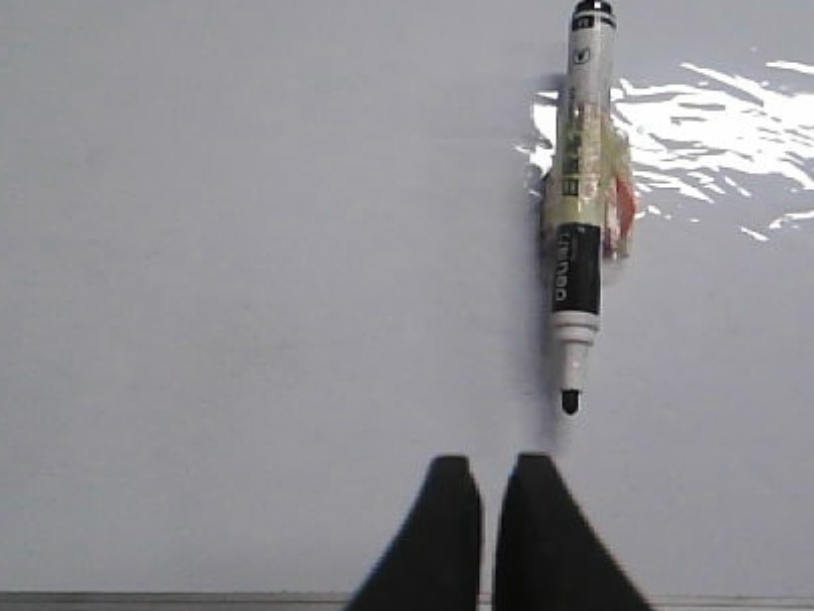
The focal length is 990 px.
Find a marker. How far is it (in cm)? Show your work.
Position in the image: (587, 93)
Opposite edges: (566, 412), (590, 1)
Size in the image = sqrt((590 - 566)^2 + (412 - 1)^2) = 412 px
Real size ≈ 13.5 cm
Depth = focal length * real size / size in the image = 990 * 13.5 / 412 = 32.4 cm
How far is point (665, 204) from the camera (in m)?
0.337
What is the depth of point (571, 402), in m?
0.293
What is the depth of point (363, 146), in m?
0.340
